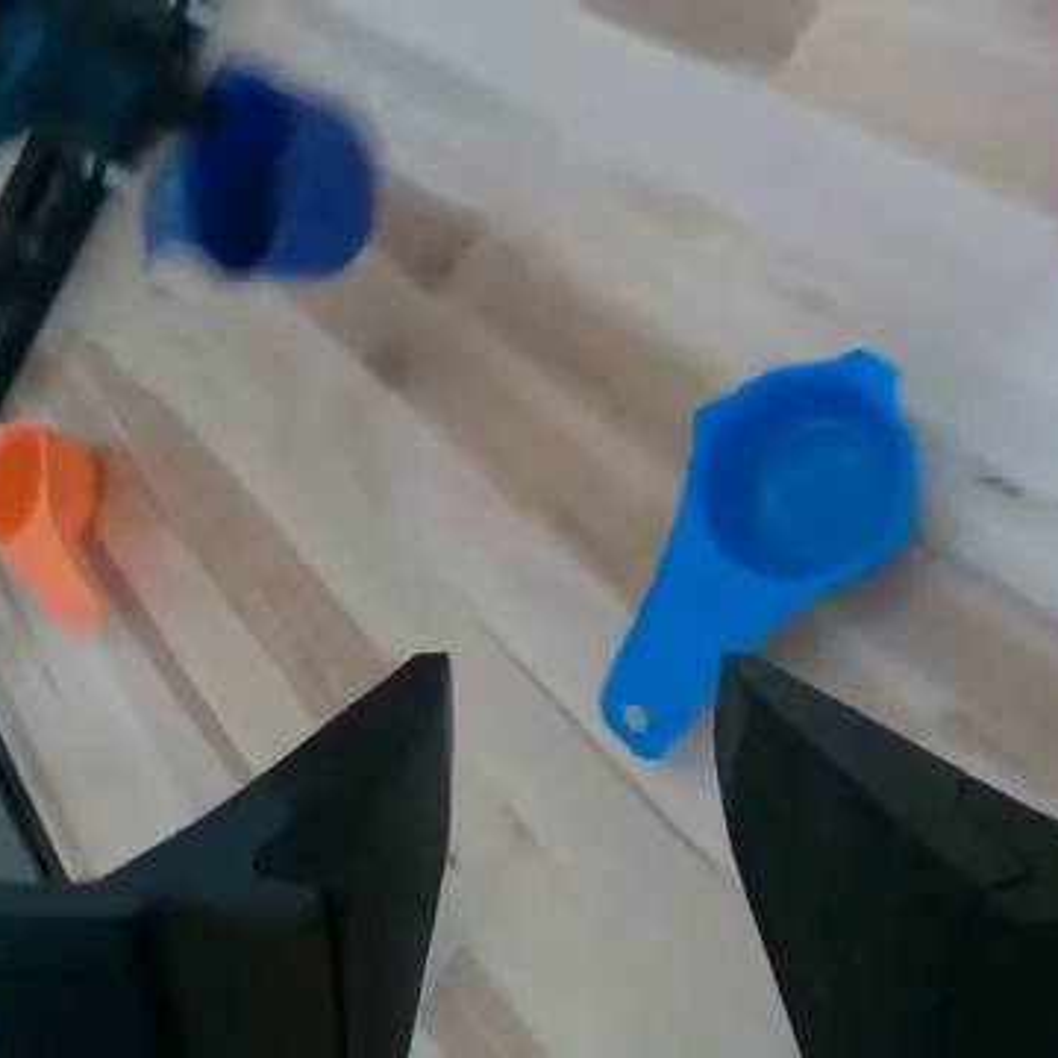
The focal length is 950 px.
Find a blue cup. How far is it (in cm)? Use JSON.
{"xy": [780, 530], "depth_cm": 30.6}
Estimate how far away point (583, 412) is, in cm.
36.2
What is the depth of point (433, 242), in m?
0.422
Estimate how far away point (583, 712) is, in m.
0.343
